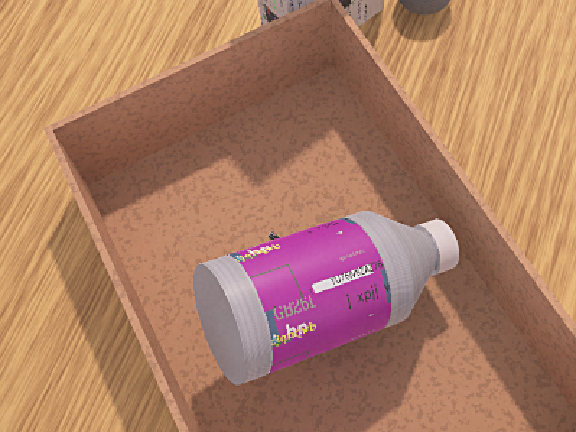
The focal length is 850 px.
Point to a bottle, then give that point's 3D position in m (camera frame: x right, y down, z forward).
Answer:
(315, 289), at (0.014, 0.037, 0.429)

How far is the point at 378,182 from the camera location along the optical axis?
0.56 m

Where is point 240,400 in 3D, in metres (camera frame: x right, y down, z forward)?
(-0.028, 0.108, 0.505)

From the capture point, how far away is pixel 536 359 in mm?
501

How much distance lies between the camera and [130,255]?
0.55 metres

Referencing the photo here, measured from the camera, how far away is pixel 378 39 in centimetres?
61.3

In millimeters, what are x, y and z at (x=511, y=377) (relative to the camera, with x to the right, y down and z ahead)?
(129, 93, 497)

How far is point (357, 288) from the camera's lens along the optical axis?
43.7cm

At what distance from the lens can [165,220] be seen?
0.56m

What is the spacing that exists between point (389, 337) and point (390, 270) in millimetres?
82

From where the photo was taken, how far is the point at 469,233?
504 mm

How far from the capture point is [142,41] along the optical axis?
63.1 cm

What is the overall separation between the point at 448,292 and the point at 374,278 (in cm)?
9.8
